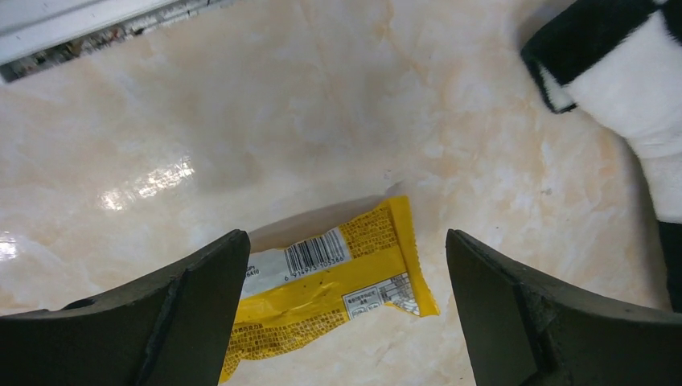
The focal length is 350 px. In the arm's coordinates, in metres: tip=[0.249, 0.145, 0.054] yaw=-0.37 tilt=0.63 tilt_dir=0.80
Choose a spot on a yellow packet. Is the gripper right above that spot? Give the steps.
Yellow packet: at (318, 281)
Going straight down, the gripper lands at: (325, 207)
Gap right in the picture: about -0.010 m
Gap up in the picture: about -0.027 m
Picture right, in the arm's axes = (cos(yaw), sin(yaw)) = (cos(-0.37), sin(-0.37)) = (0.932, -0.362)
Picture up, in the arm's axes = (-sin(yaw), cos(yaw)) = (0.362, 0.932)
Move = gap right * picture right + gap up * picture up = -0.010 * (0.932, -0.362) + (-0.027) * (0.362, 0.932) = (-0.019, -0.022) m
Goal = tip + move = (0.249, 0.145) + (-0.019, -0.022) = (0.230, 0.123) m
Distance to move = sqrt((-0.019)^2 + (-0.022)^2) = 0.029 m
Lined up (within 0.02 m)? 0.029 >= 0.02, so no
